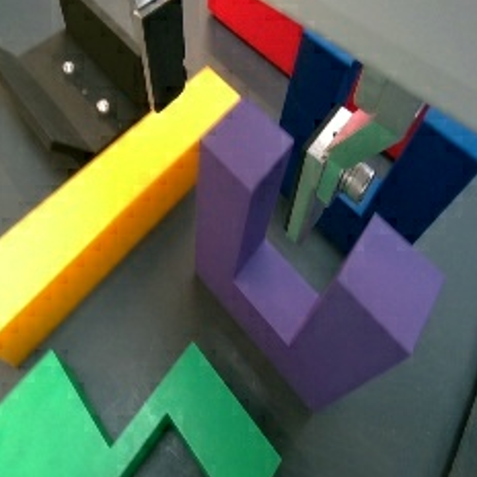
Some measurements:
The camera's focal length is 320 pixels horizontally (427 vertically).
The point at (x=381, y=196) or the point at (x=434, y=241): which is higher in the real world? It's the point at (x=381, y=196).
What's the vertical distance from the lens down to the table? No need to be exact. It's 20 centimeters up.
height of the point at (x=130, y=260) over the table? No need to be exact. It's 0 centimeters up.
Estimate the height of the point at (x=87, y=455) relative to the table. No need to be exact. It's 3 centimeters up.
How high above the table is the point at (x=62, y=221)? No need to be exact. It's 4 centimeters up.
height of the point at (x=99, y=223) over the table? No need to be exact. It's 4 centimeters up.
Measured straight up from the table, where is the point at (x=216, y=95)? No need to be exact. Its height is 4 centimeters.
